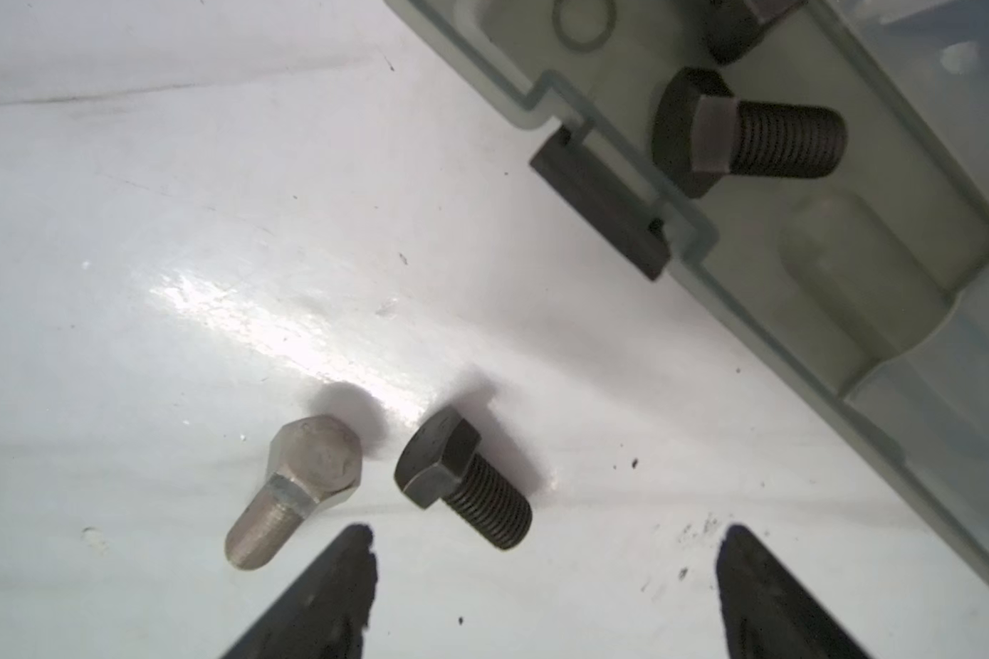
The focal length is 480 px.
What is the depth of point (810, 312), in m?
0.136
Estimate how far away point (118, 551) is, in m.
0.162
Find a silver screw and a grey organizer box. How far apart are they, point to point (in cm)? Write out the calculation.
Silver screw: at (314, 447), depth ~ 13.6 cm
Grey organizer box: at (988, 292), depth ~ 13.3 cm
Gap across the image ~ 19.3 cm
Depth gap = 13.6 - 13.3 = 0.3 cm
Total distance = sqrt(gap across the image**2 + depth gap**2) = sqrt(19.3**2 + 0.3**2) = 19.3 cm
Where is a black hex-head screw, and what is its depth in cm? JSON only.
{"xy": [442, 467], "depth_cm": 12.4}
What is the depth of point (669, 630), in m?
0.164
